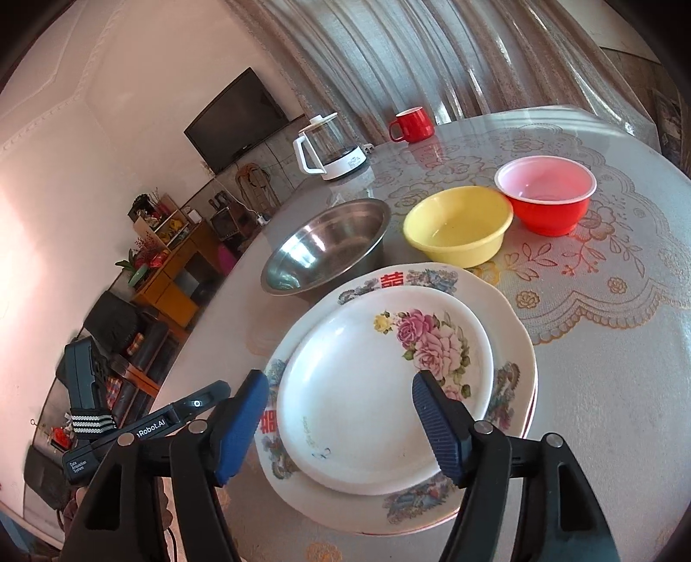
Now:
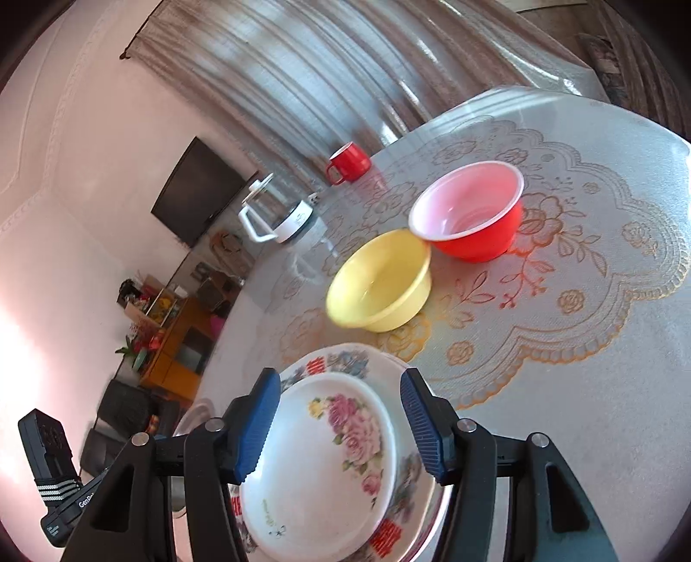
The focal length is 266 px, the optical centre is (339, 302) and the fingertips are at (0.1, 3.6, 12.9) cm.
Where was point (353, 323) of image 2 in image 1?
[433, 249]
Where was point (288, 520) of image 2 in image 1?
[335, 441]
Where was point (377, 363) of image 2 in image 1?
[467, 284]
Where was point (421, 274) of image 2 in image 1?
[506, 224]
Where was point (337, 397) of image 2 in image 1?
[411, 313]
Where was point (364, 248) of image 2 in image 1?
[444, 192]
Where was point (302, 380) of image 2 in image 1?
[372, 292]
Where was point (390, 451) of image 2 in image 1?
[487, 361]
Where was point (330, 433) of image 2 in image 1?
[399, 348]
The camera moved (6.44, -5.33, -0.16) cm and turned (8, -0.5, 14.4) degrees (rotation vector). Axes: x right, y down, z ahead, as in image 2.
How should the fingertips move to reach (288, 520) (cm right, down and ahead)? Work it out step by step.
Same point in image 1: (335, 441)
Lens distortion: too large to triangulate
Depth: about 15.3 cm
Right of the camera: about -4.0 cm
Down from the camera: about 17.1 cm
From the fingertips = (right, down, depth) - fingertips = (-4.0, 17.1, 15.3) - (0.1, 3.6, 12.9) = (-4.1, 13.5, 2.4) cm
Would closing now pinch that exact spot? no
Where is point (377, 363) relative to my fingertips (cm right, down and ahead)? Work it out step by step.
Same point in image 1: (467, 284)
Lens distortion: too large to triangulate
Depth: about 17.6 cm
Right of the camera = (x - centre x) * depth / focal length = (377 - 339) * 17.6 / 266 = 2.5 cm
Down from the camera = (y - centre y) * depth / focal length = (363 - 302) * 17.6 / 266 = 4.0 cm
From the fingertips = (right, down, depth) - fingertips = (2.5, 4.0, 17.6) - (0.1, 3.6, 12.9) = (2.4, 0.4, 4.7) cm
Would closing now pinch that exact spot? no
